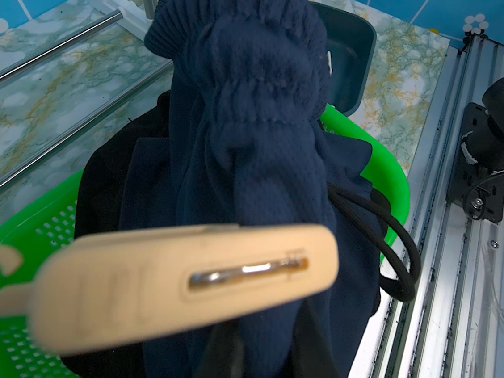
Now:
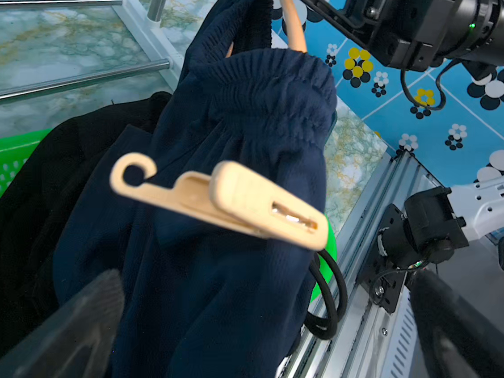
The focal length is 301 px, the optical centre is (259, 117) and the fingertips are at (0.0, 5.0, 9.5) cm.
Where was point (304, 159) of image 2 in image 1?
[262, 156]
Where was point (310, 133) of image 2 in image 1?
[268, 105]
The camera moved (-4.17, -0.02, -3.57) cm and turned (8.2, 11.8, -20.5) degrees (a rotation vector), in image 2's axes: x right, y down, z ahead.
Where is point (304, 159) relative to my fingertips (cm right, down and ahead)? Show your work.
In image 1: (262, 156)
Lens distortion: small
Without the rotation = (262, 156) rotated by (-8.2, -11.8, 20.5) degrees = (177, 189)
Parallax in x = 177 − 304 = -127 px
Pixels from centre = 177 − 259 = -82 px
Depth = (focal length × move right − pixels from centre × move ahead) / parallax = (301 × (-4.17) − (-82) × (-3.57)) / (-127) = (-1255.17 − 292.74) / (-127) = -1547.91 / (-127) = 12.2 cm
Right of the camera = (x − centre x) × depth / focal length = (304 − 259) × 12.2 / 301 = 1.8 cm
Down from the camera = (y − centre y) × depth / focal length = (159 − 117) × 12.2 / 301 = 1.7 cm
From the fingertips = (right, down, depth) − fingertips = (1.8, 1.7, 12.2) − (0.0, 5.0, 9.5) = (1.8, -3.3, 2.7) cm
Between the fingers? no
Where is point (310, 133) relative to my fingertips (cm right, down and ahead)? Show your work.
In image 1: (268, 105)
Lens distortion: small
Without the rotation = (268, 105) rotated by (-8.2, -11.8, 20.5) degrees = (203, 140)
Parallax in x = 203 − 310 = -107 px
Pixels from centre = 203 − 259 = -56 px
Depth = (focal length × move right − pixels from centre × move ahead) / parallax = (301 × (-4.17) − (-56) × (-3.57)) / (-107) = (-1255.17 − 199.92) / (-107) = -1455.09 / (-107) = 13.6 cm
Right of the camera = (x − centre x) × depth / focal length = (310 − 259) × 13.6 / 301 = 2.3 cm
Down from the camera = (y − centre y) × depth / focal length = (133 − 117) × 13.6 / 301 = 0.7 cm
From the fingertips = (right, down, depth) − fingertips = (2.3, 0.7, 13.6) − (0.0, 5.0, 9.5) = (2.3, -4.3, 4.1) cm
Between the fingers? no
